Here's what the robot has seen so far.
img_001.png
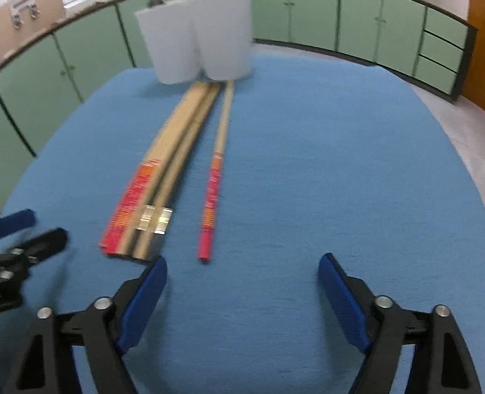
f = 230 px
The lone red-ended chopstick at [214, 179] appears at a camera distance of 16.7 centimeters.
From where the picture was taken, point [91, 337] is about 5.0 centimeters away.
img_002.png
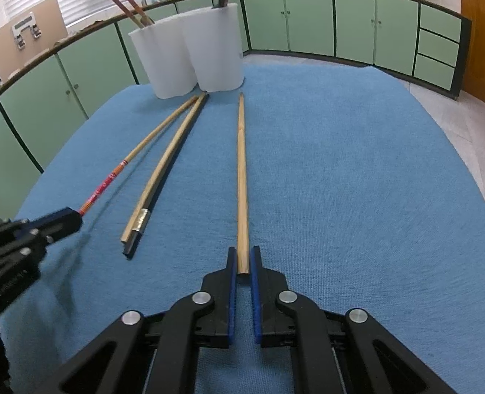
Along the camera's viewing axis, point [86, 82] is 98.5 centimeters out.
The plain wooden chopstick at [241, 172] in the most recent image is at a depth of 17.2 centimeters.
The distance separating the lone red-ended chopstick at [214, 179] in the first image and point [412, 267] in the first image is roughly 15.2 centimeters.
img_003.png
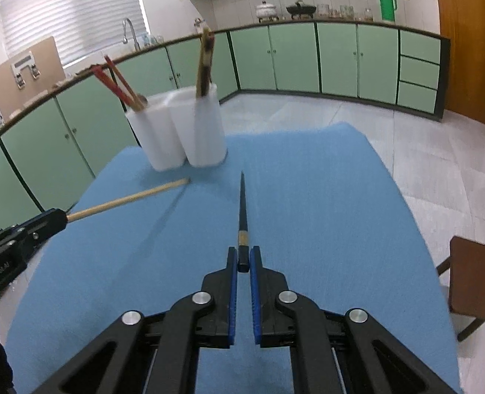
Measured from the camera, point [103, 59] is 142.1 centimeters away.
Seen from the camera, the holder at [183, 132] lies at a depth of 32.1 centimeters.
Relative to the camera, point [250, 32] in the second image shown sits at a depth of 188.5 centimeters.
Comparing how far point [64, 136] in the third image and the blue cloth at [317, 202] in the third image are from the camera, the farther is point [64, 136] in the third image.
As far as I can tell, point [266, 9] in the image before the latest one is 158.7 centimeters from the camera.
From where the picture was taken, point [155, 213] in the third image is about 30.6 centimeters away.
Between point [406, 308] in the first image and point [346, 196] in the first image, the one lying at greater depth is point [346, 196] in the first image.
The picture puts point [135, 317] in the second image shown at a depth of 6.2 centimeters.
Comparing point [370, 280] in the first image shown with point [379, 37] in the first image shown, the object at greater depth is point [379, 37] in the first image shown.
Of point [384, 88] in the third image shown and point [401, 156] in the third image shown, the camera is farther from point [384, 88] in the third image shown.
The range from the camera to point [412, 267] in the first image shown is 11.0 centimeters.
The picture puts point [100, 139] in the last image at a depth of 124.3 centimeters.
